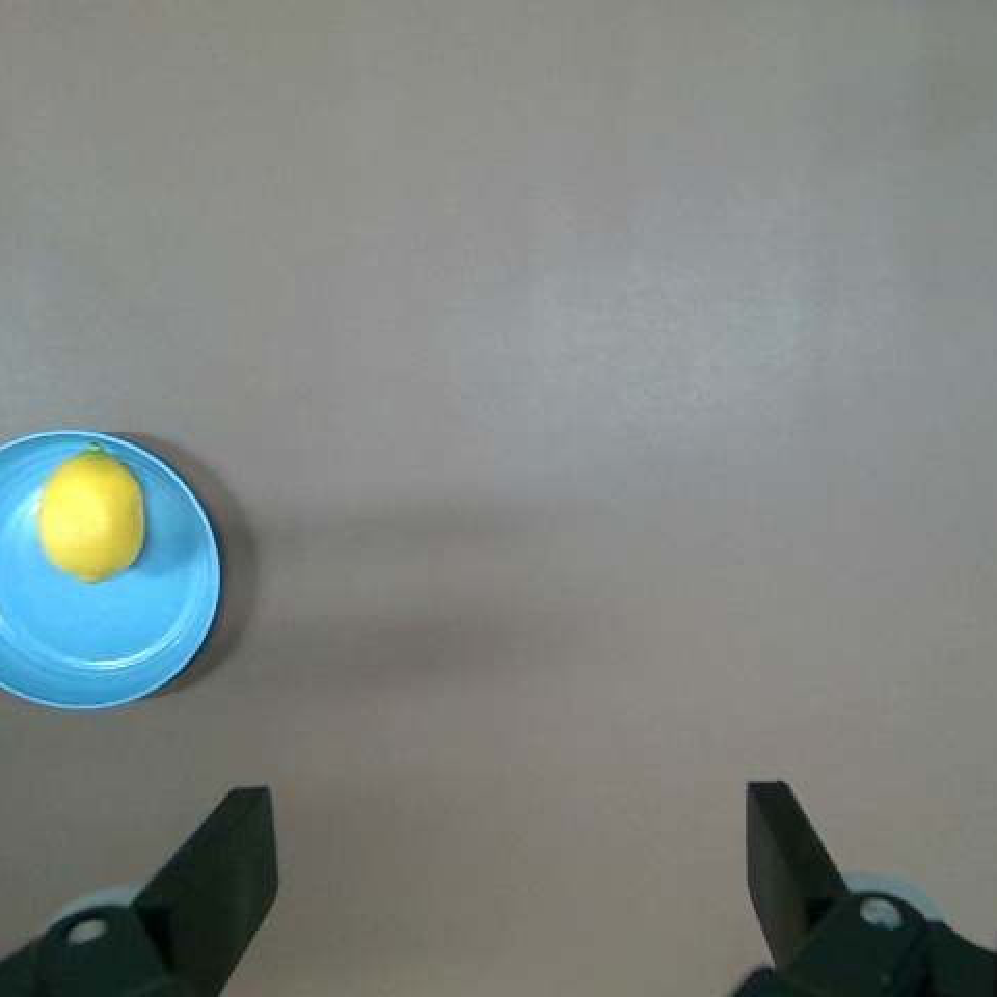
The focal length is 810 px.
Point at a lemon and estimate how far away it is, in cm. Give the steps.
Position in the image: (92, 507)
Opposite edges: (50, 476), (134, 560)
Size in the image = sqrt((134 - 50)**2 + (560 - 476)**2) = 119 px
Actual size ~ 7.5 cm
Distance = focal length * actual size / size in the image = 810 * 7.5 / 119 = 51.1 cm
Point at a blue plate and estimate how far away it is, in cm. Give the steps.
Position in the image: (65, 642)
Opposite edges: (74, 433), (74, 707)
Size in the image = 707 - 433 = 274 px
Actual size ~ 19.4 cm
Distance = focal length * actual size / size in the image = 810 * 19.4 / 274 = 57.4 cm
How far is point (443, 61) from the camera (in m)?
0.560
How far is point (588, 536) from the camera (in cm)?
59.5
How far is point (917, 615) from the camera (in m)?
0.611
